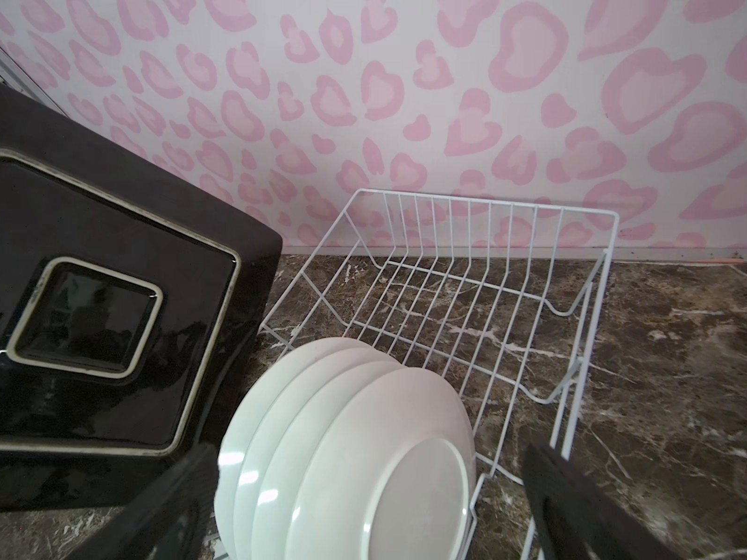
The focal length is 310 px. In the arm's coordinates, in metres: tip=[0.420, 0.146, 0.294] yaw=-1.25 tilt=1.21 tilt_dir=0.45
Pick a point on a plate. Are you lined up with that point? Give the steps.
Plate: pixel (384, 493)
Spot straight below the gripper: (455, 533)
Offset right in the picture ~ -0.030 m
Offset up in the picture ~ 0.012 m
Picture right, in the arm's axes = (cos(yaw), sin(yaw)) = (cos(-1.25), sin(-1.25)) = (0.315, -0.949)
Picture up, in the arm's axes = (-sin(yaw), cos(yaw)) = (0.949, 0.315)
Move = offset right * picture right + offset up * picture up = -0.030 * (0.315, -0.949) + 0.012 * (0.949, 0.315) = (0.002, 0.032) m
Goal = tip + move = (0.420, 0.146) + (0.002, 0.032) = (0.422, 0.178) m
Distance to move = sqrt(0.002**2 + 0.032**2) = 0.032 m
Lined up (within 0.02 m)? 0.032 >= 0.02, so no
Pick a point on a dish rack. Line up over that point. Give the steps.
Dish rack: pixel (459, 263)
Spot straight below the gripper: (455, 533)
Offset right in the picture ~ 0.054 m
Offset up in the picture ~ 0.324 m
Picture right, in the arm's axes = (cos(yaw), sin(yaw)) = (cos(-1.25), sin(-1.25)) = (0.315, -0.949)
Picture up, in the arm's axes = (-sin(yaw), cos(yaw)) = (0.949, 0.315)
Move = offset right * picture right + offset up * picture up = 0.054 * (0.315, -0.949) + 0.324 * (0.949, 0.315) = (0.324, 0.051) m
Goal = tip + move = (0.420, 0.146) + (0.324, 0.051) = (0.744, 0.197) m
Distance to move = sqrt(0.324**2 + 0.051**2) = 0.328 m
Lined up before the move (within 0.02 m)? 0.328 >= 0.02, so no
